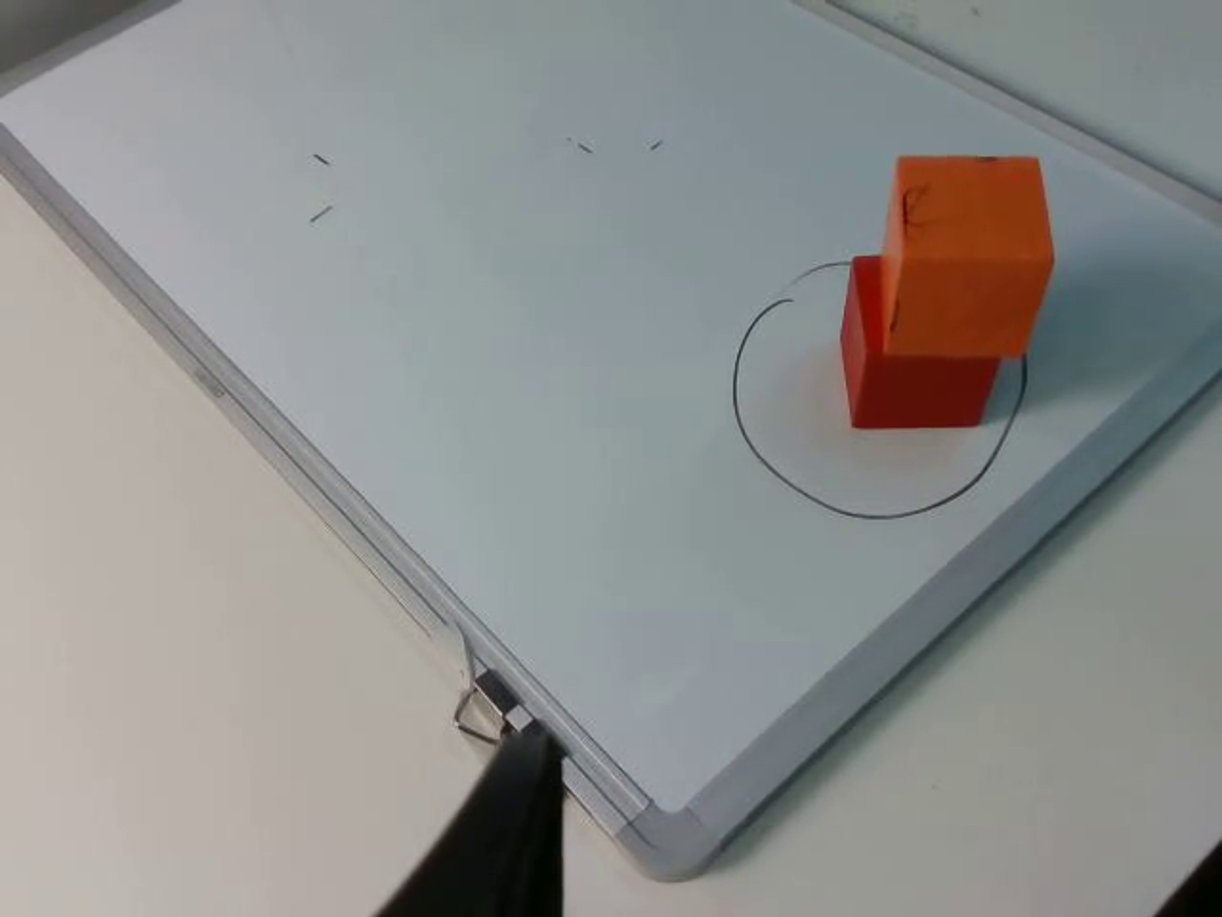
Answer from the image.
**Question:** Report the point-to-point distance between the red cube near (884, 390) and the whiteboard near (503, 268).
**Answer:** 7.7 inches

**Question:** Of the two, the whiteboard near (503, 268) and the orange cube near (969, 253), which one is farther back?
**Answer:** The whiteboard

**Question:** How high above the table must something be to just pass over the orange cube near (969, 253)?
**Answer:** 4.3 inches

